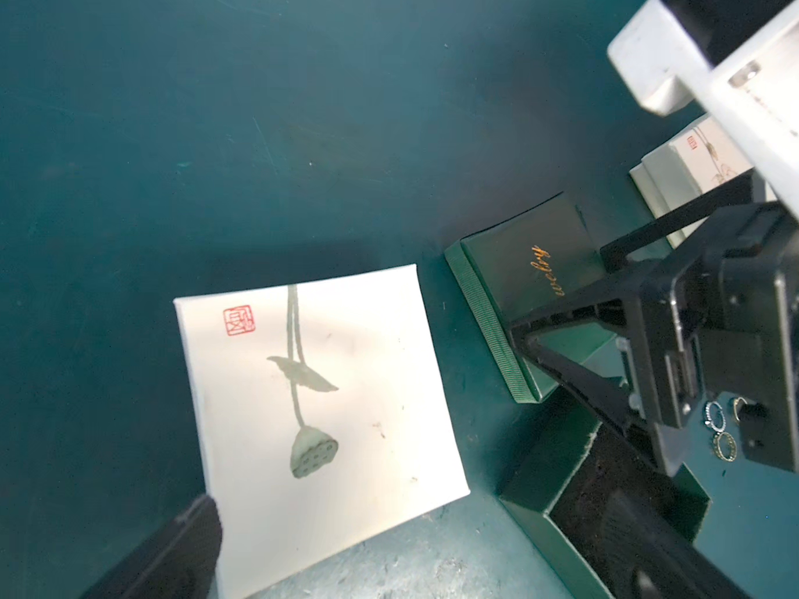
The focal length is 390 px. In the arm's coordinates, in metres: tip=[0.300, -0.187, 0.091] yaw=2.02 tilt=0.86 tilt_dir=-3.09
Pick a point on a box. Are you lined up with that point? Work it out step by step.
Box: pixel (521, 263)
Where the gripper would land if lowered straight down: (362, 465)
Error right in the picture ≈ 0.079 m
Error up in the picture ≈ 0.079 m
Picture right, in the arm's axes = (cos(yaw), sin(yaw)) = (cos(2.02), sin(2.02)) = (-0.434, 0.901)
Picture up, in the arm's axes = (-sin(yaw), cos(yaw)) = (-0.901, -0.434)
Move = error right * picture right + error up * picture up = 0.079 * (-0.434, 0.901) + 0.079 * (-0.901, -0.434) = (-0.105, 0.037) m
New position = tip + move = (0.300, -0.187) + (-0.105, 0.037) = (0.195, -0.150) m
Length of the move = sqrt((-0.105)^2 + 0.037^2) = 0.111 m
Lined up (within 0.02 m)? 0.111 >= 0.02, so no
